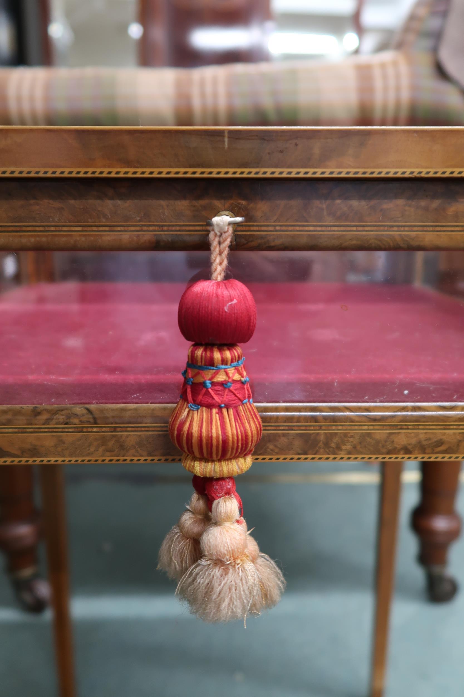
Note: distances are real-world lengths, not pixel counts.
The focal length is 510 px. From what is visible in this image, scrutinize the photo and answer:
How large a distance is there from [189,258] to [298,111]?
0.24 meters

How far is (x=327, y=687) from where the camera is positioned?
72 cm

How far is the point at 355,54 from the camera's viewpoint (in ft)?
3.75

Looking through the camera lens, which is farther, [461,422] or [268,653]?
[268,653]

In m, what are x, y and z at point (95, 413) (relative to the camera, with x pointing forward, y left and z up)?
(0.37, 0.10, -0.05)

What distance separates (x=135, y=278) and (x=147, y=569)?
0.64 meters

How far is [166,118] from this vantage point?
1.74 feet

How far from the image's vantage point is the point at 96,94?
0.52 m

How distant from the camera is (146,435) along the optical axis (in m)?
0.37

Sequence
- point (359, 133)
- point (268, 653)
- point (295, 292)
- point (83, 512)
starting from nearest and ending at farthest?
point (359, 133) → point (295, 292) → point (268, 653) → point (83, 512)

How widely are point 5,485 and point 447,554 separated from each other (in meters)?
0.76

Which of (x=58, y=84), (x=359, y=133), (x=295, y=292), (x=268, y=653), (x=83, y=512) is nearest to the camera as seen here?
(x=359, y=133)

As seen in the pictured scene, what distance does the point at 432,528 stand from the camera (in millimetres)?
840

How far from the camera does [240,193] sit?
346 mm

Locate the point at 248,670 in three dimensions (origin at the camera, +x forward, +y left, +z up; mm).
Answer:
(732, -24, -466)

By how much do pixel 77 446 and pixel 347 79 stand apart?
0.44 m

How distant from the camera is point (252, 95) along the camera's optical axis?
51 cm

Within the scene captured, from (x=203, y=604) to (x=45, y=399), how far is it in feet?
0.60

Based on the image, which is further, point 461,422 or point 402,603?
point 402,603

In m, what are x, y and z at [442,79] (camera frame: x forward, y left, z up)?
(0.50, -0.21, 0.27)

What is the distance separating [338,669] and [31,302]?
0.68m

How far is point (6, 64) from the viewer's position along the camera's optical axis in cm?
124
